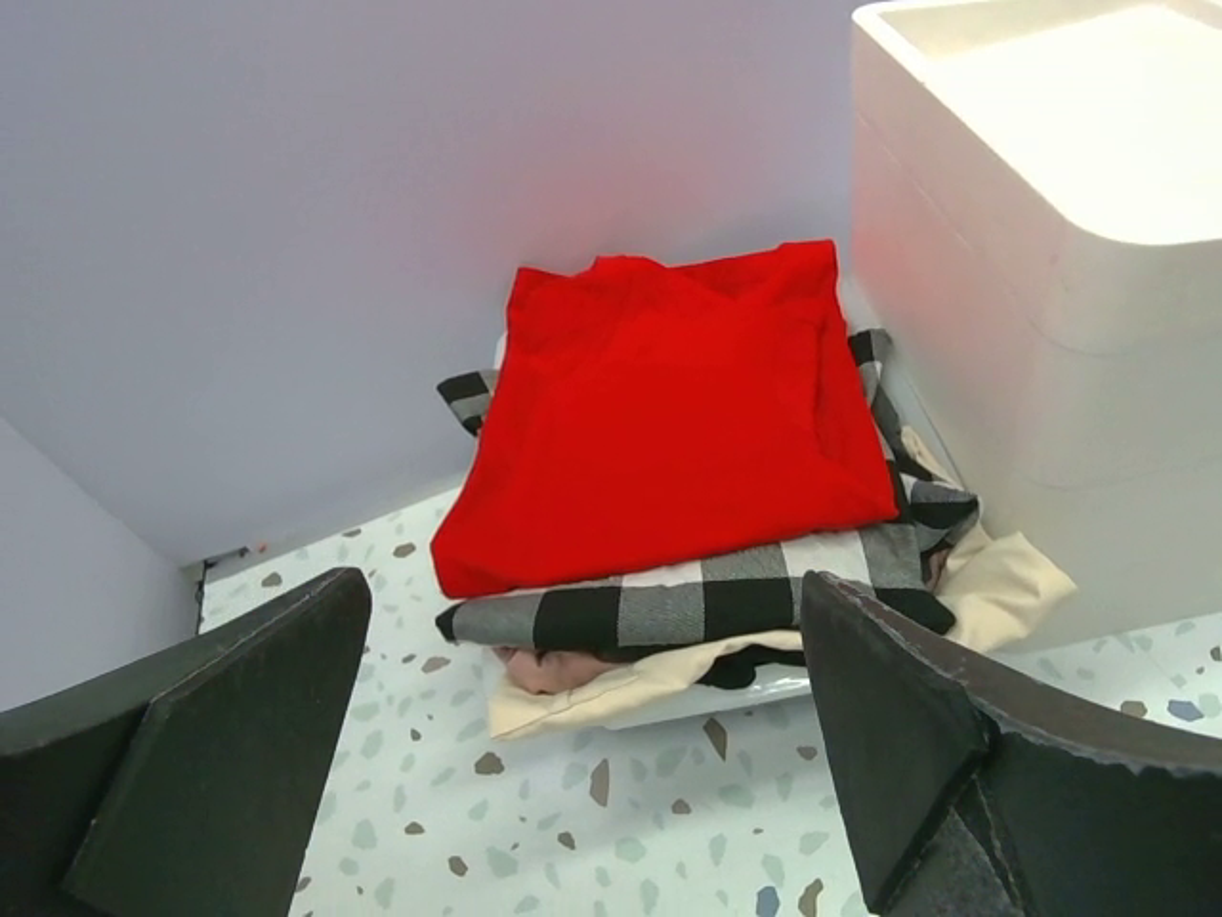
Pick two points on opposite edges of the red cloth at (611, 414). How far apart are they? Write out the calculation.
True size ≈ 23.8 cm
Edge pixels: (479, 437), (856, 374)
Size in the image = √((856 - 479)² + (437 - 374)²) = 382 px
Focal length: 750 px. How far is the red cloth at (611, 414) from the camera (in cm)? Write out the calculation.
Distance from the camera = focal length · true size / size in the image = 750 · 23.8 / 382 = 46.7 cm
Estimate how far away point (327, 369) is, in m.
0.575
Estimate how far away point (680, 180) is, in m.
0.551
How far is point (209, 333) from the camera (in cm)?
52.9
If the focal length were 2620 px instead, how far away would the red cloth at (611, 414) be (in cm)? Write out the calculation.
Distance from the camera = focal length · true size / size in the image = 2620 · 23.8 / 382 = 163.2 cm
